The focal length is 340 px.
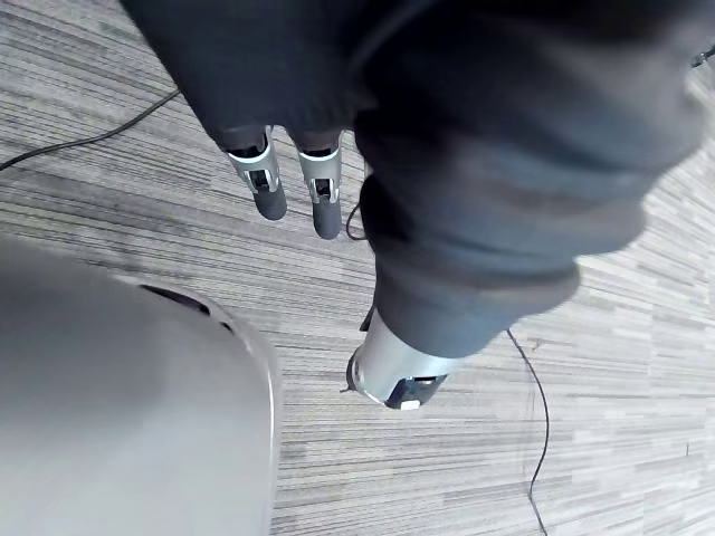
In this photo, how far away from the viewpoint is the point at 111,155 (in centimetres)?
49.9

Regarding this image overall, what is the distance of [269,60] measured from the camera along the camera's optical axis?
60 millimetres

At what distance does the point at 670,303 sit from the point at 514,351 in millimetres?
815

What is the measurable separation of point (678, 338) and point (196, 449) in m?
1.655

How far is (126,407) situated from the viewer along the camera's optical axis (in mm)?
134

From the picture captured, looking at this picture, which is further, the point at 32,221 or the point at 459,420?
the point at 459,420

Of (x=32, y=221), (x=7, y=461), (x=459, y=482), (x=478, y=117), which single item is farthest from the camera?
(x=459, y=482)

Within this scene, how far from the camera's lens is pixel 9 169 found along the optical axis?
0.452 m

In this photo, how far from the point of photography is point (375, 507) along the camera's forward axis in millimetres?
678

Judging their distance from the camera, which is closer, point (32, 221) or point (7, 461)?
point (7, 461)

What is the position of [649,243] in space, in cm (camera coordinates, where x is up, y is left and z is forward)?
(12.5, -97.5, 116.6)

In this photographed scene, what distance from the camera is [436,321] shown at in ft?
0.240

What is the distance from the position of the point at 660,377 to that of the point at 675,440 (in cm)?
26.3

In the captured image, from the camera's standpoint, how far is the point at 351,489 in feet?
2.145

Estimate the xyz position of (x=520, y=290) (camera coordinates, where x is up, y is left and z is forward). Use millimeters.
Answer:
(-2, -30, 66)

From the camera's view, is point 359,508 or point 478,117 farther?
point 359,508

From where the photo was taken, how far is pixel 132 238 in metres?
0.509

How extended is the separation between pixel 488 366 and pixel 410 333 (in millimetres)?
823

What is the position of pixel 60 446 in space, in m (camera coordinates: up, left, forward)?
(-0.055, 0.101, 0.111)

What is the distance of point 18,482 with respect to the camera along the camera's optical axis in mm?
97

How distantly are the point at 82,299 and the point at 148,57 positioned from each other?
0.558 meters

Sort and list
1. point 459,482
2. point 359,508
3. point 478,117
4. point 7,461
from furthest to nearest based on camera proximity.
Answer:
point 459,482
point 359,508
point 7,461
point 478,117

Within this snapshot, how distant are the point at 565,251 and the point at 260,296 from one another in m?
0.569
